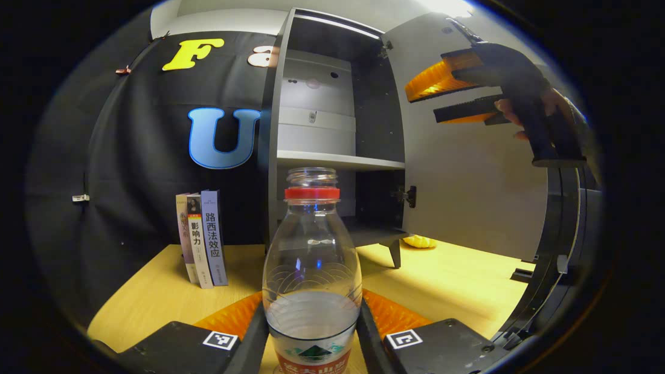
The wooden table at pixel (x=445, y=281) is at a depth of forty-two centimetres.
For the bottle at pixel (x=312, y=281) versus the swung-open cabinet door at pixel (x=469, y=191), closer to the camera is the bottle.
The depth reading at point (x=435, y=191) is forty-two centimetres.
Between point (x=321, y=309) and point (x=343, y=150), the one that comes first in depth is point (x=321, y=309).
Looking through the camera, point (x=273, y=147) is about thirty-three centimetres away.
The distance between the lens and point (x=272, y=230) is thirty-four centimetres.
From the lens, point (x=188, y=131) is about sixty centimetres away.
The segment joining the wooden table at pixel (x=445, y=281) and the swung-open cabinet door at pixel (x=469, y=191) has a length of thirty-one centimetres.
